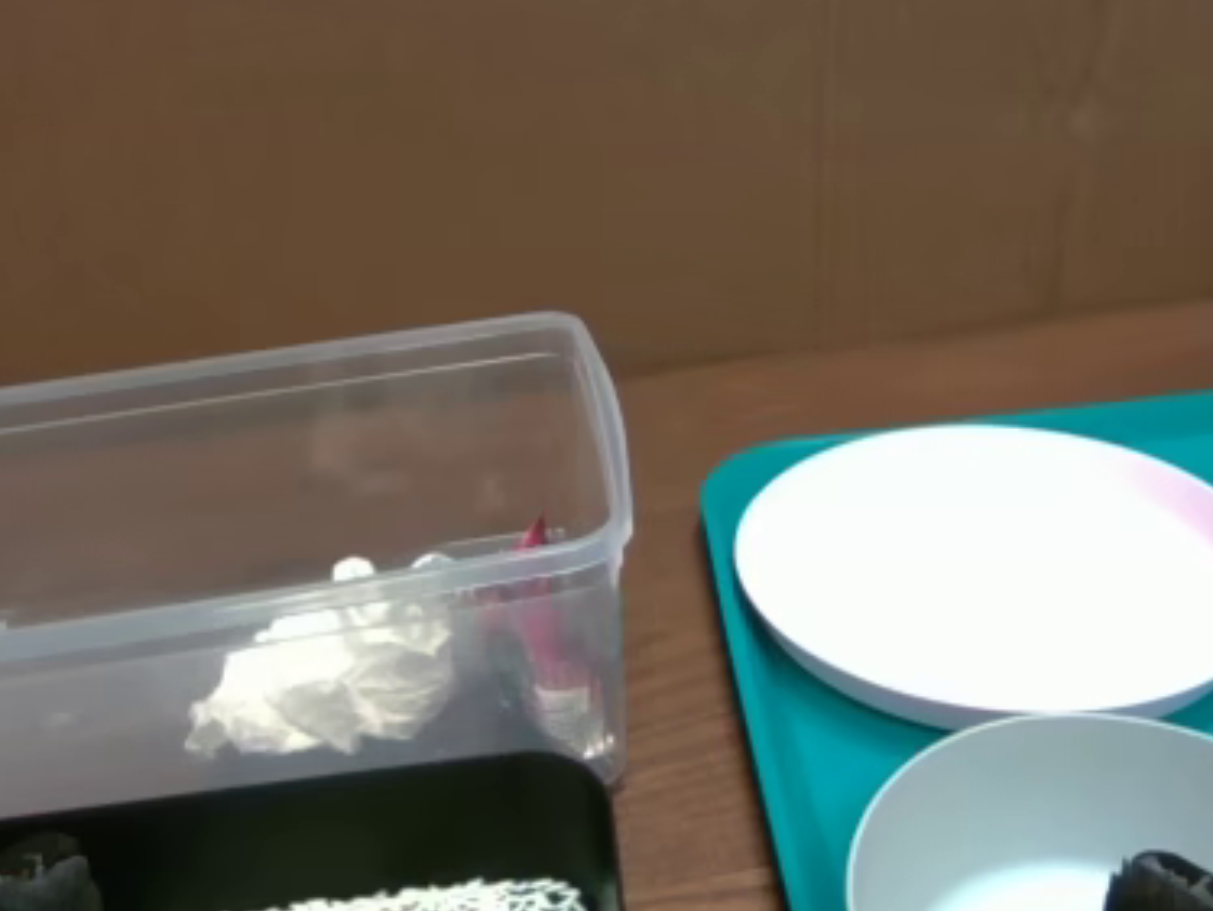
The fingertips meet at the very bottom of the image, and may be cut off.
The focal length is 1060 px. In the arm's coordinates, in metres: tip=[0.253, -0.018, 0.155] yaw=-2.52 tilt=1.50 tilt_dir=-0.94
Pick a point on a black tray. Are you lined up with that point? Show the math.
Black tray: pixel (254, 847)
Going straight down, the gripper lands: below the picture
Gap right in the picture ≈ -0.109 m
Gap up in the picture ≈ 0.137 m
Picture right, in the arm's axes = (cos(yaw), sin(yaw)) = (cos(-2.52), sin(-2.52)) = (-0.813, -0.582)
Picture up, in the arm's axes = (-sin(yaw), cos(yaw)) = (0.582, -0.813)
Move = gap right * picture right + gap up * picture up = -0.109 * (-0.813, -0.582) + 0.137 * (0.582, -0.813) = (0.168, -0.048) m
Goal = tip + move = (0.253, -0.018) + (0.168, -0.048) = (0.421, -0.066) m
Distance to move = sqrt(0.168^2 + (-0.048)^2) = 0.175 m
Lined up (within 0.02 m)? 0.175 >= 0.02, so no
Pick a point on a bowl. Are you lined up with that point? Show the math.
Bowl: pixel (1003, 828)
Going straight down, the gripper lands: below the picture
Gap right in the picture ≈ 0.091 m
Gap up in the picture ≈ 0.130 m
Picture right, in the arm's axes = (cos(yaw), sin(yaw)) = (cos(-2.52), sin(-2.52)) = (-0.813, -0.582)
Picture up, in the arm's axes = (-sin(yaw), cos(yaw)) = (0.582, -0.813)
Move = gap right * picture right + gap up * picture up = 0.091 * (-0.813, -0.582) + 0.130 * (0.582, -0.813) = (0.002, -0.159) m
Goal = tip + move = (0.253, -0.018) + (0.002, -0.159) = (0.255, -0.177) m
Distance to move = sqrt(0.002^2 + (-0.159)^2) = 0.159 m
Lined up (within 0.02 m)? 0.159 >= 0.02, so no
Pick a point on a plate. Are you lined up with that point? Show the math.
Plate: pixel (997, 568)
Going straight down, the gripper lands: below the picture
Gap right in the picture ≈ 0.133 m
Gap up in the picture ≈ 0.271 m
Picture right, in the arm's axes = (cos(yaw), sin(yaw)) = (cos(-2.52), sin(-2.52)) = (-0.813, -0.582)
Picture up, in the arm's axes = (-sin(yaw), cos(yaw)) = (0.582, -0.813)
Move = gap right * picture right + gap up * picture up = 0.133 * (-0.813, -0.582) + 0.271 * (0.582, -0.813) = (0.050, -0.298) m
Goal = tip + move = (0.253, -0.018) + (0.050, -0.298) = (0.303, -0.316) m
Distance to move = sqrt(0.050^2 + (-0.298)^2) = 0.302 m
Lined up (within 0.02 m)? 0.302 >= 0.02, so no
